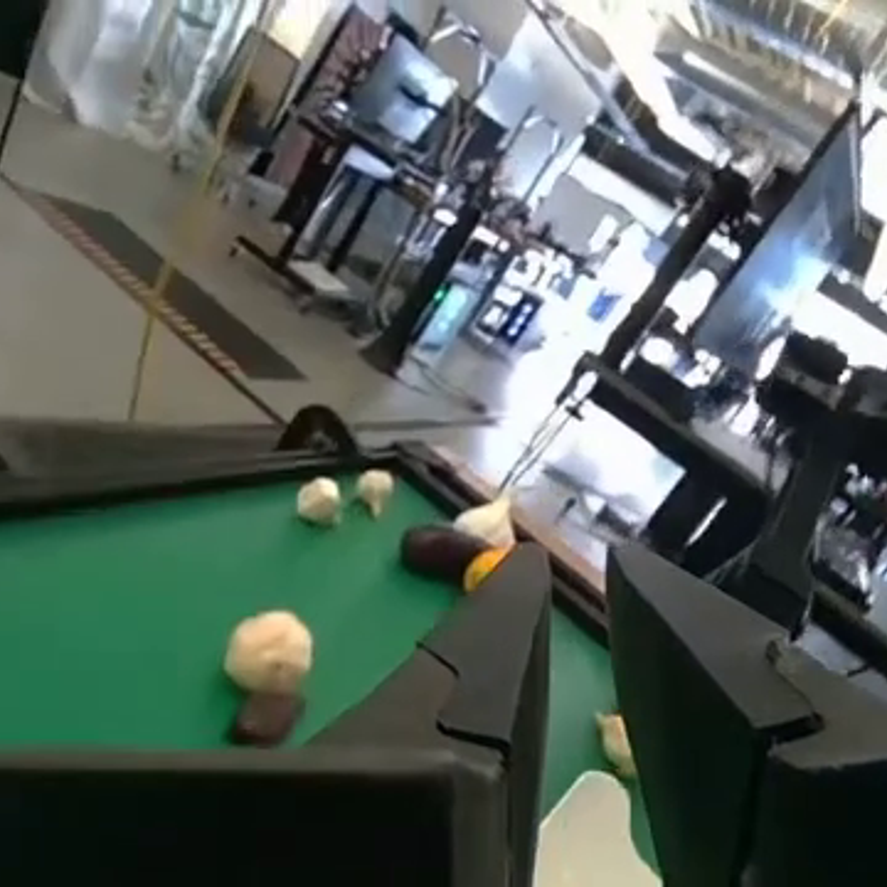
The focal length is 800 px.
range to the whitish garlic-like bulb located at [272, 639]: 0.429 m
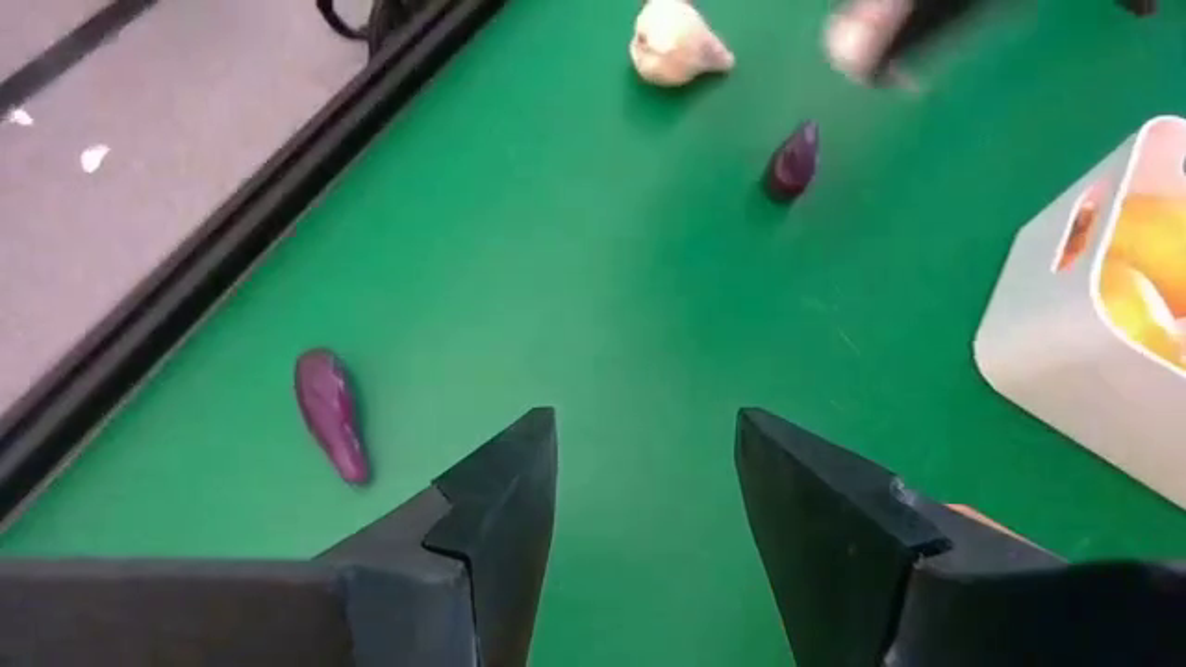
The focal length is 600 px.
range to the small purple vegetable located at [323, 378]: 0.249 m
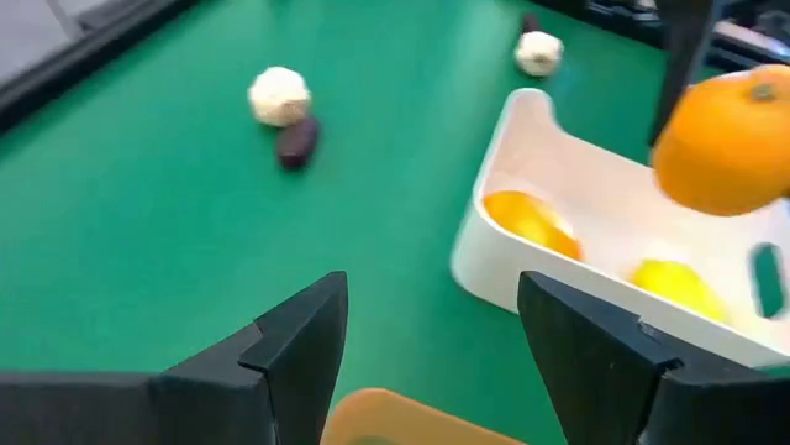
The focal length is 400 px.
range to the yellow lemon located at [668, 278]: 0.257 m
